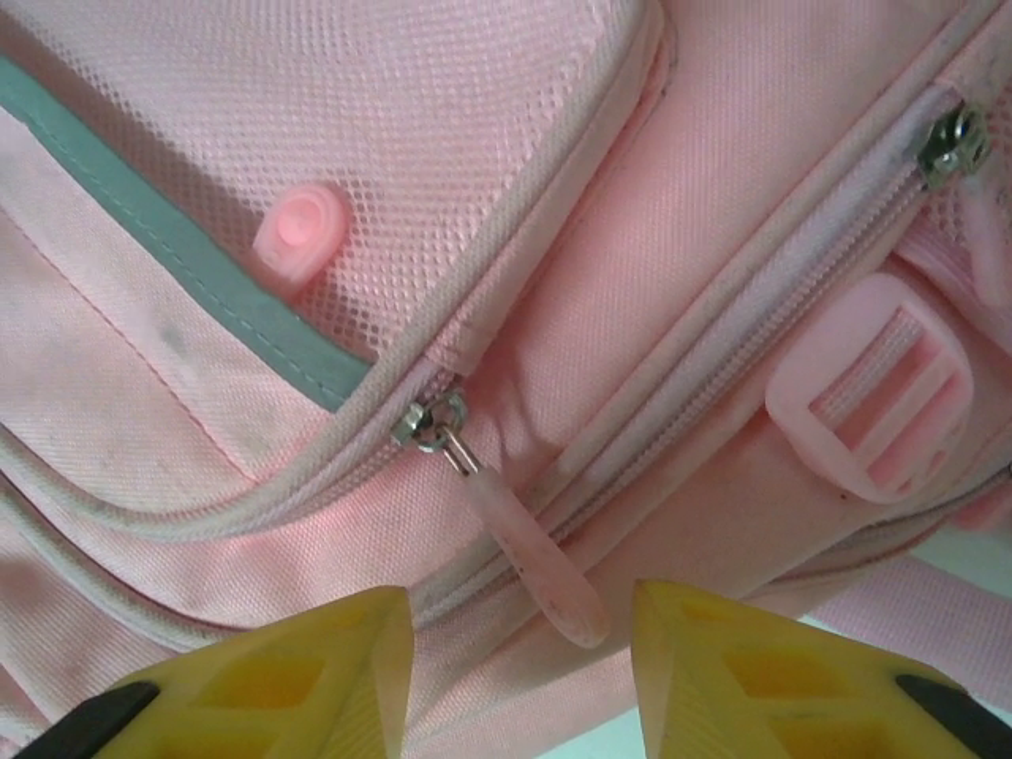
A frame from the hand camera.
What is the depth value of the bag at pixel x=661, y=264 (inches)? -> Roughly 3.7 inches from the viewpoint.
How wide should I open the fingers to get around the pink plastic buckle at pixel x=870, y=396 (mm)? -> Roughly 29 millimetres.
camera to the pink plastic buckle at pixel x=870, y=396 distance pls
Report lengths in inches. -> I'd estimate 3.8 inches.
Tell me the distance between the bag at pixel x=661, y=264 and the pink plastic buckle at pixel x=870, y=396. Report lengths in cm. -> Roughly 3.8 centimetres in a straight line.
